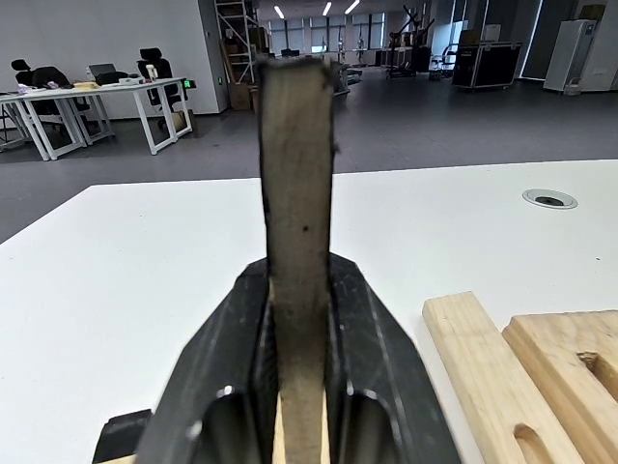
Input: Tell me the distance from the camera to the crossbar seen at [296, 173].
a: 60 mm
b: 95 mm
Output: a
Input: The point at [493, 217] — depth?
a: 691 mm
b: 188 mm
c: 98 mm
d: 361 mm
Output: d
Input: I'd like the distance from the camera to the point at [171, 232].
a: 1115 mm
b: 652 mm
c: 382 mm
d: 223 mm
Output: c
Input: checking depth order, the point at [29, 251] or the point at [501, 361] nearer the camera?
a: the point at [501, 361]
b: the point at [29, 251]
Output: a
Input: Find the depth of the point at [323, 176].
a: 94 mm
b: 62 mm
c: 144 mm
Output: b
